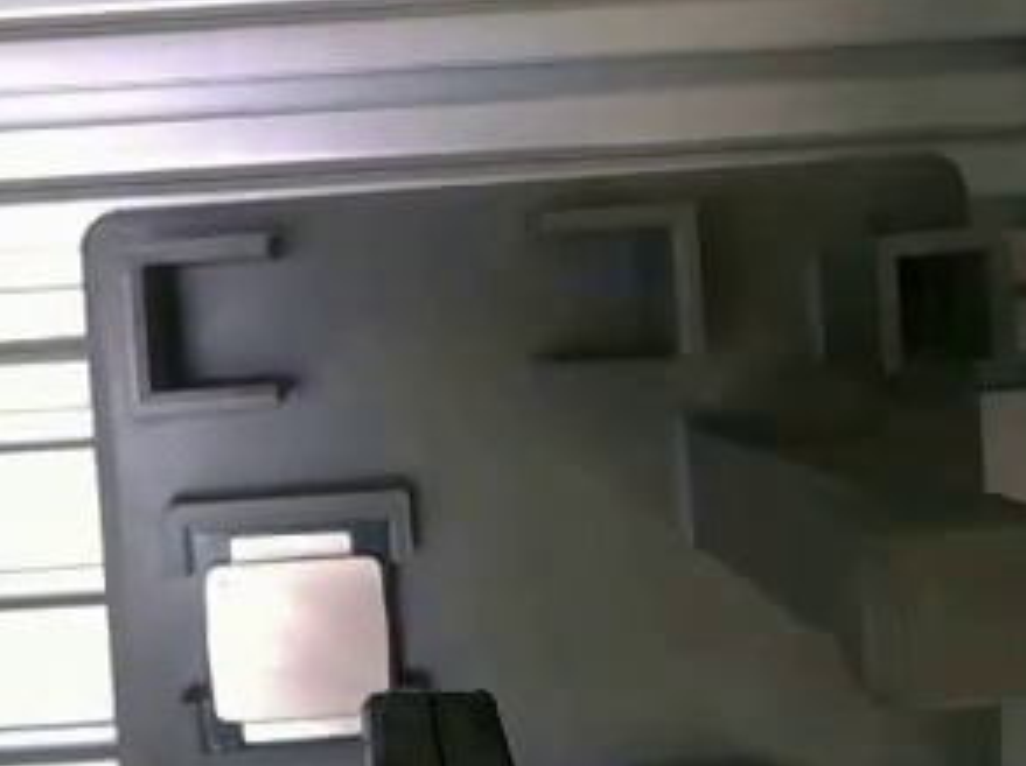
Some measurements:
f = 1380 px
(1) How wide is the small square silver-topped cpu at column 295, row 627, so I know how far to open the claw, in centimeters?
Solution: 4
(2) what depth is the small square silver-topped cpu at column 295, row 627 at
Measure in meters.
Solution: 0.32
